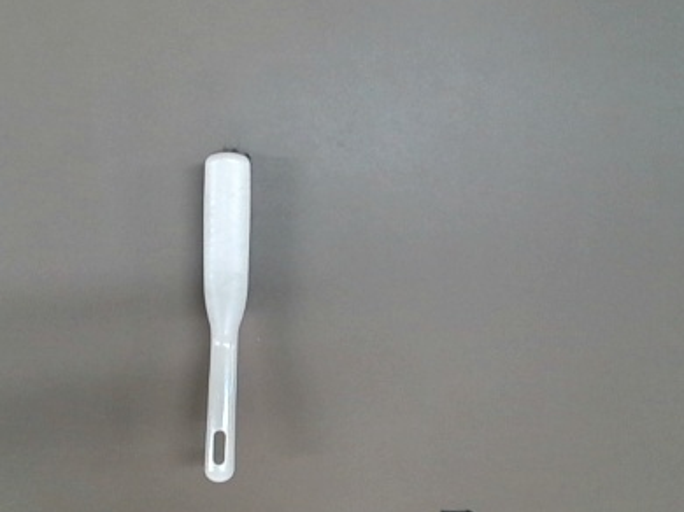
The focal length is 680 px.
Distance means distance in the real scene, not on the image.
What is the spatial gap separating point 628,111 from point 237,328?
0.403m

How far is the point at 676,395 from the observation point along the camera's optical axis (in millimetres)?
671

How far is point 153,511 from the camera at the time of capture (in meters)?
0.635

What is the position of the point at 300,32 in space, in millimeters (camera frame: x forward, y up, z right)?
(603, 197, -37)

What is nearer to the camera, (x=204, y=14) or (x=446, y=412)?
(x=204, y=14)

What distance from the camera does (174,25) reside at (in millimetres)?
592

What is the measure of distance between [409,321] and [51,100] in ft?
1.253

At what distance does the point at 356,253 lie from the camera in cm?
63.0

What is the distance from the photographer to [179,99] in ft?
1.966

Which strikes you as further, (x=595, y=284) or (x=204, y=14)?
(x=595, y=284)

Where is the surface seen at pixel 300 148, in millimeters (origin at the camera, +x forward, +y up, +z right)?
(614, 97, -38)

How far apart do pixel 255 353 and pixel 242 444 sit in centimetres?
9.0

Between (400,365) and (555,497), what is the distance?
20.3 cm

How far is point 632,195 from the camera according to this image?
2.123 ft

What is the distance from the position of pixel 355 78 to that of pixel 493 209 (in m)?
0.173

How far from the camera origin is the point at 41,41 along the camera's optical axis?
583 mm

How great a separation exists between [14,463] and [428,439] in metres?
0.398

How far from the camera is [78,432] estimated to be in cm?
62.2

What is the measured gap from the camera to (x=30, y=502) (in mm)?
623

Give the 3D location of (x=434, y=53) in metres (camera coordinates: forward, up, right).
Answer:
(0.616, 0.179, 0.080)

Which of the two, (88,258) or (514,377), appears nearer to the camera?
(88,258)
